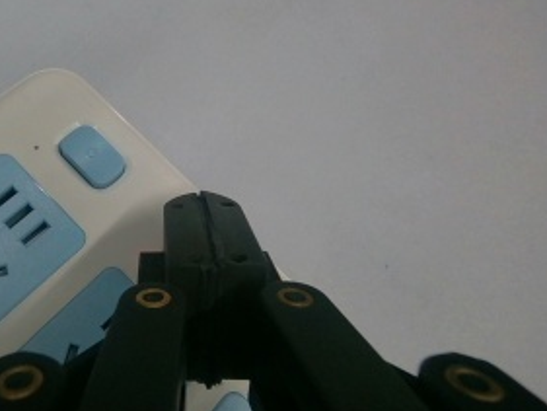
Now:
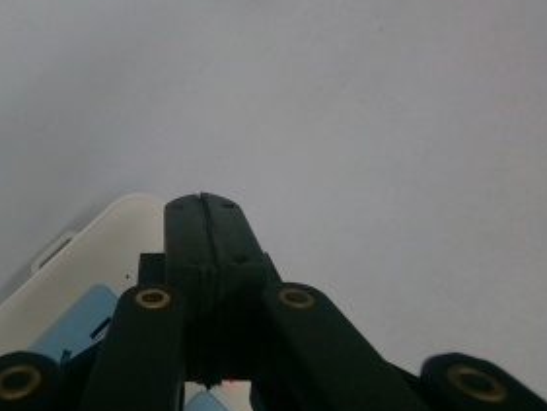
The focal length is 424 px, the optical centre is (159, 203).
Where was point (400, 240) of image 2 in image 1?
[341, 155]
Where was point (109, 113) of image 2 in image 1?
[42, 15]
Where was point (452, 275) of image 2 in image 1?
[393, 191]
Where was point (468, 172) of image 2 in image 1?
[411, 94]
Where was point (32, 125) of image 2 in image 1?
out of view
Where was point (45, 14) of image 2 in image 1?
out of view
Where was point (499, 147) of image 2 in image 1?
[442, 73]
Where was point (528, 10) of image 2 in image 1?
out of view
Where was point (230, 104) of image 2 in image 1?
[171, 14]
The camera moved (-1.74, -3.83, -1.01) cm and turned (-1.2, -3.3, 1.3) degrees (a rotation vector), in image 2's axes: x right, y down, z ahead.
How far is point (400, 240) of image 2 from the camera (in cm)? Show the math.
Match in image 1: (341, 155)
Lens distortion: small
With the camera's turn undone = (341, 155) rotated by (1.2, 3.3, -1.3) degrees = (370, 140)
Shift in y = 140 - 240 = -100 px
Pixels from centre = 140 - 203 = -63 px
Depth = (focal length * move down - pixels from centre * move ahead) / shift = (424 * (-3.83) - (-63) * (-1.01)) / (-100) = (-1623.92 - 63.63) / (-100) = -1687.55 / (-100) = 16.9 cm
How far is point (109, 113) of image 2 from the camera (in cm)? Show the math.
Match in image 1: (42, 15)
Lens distortion: small
With the camera's turn undone = (42, 15) rotated by (1.2, 3.3, -1.3) degrees = (63, 10)
Shift in y = 10 - 113 = -103 px
Pixels from centre = 10 - 203 = -193 px
Depth = (focal length * move down - pixels from centre * move ahead) / shift = (424 * (-3.83) - (-193) * (-1.01)) / (-103) = (-1623.92 - 194.93) / (-103) = -1818.85 / (-103) = 17.7 cm
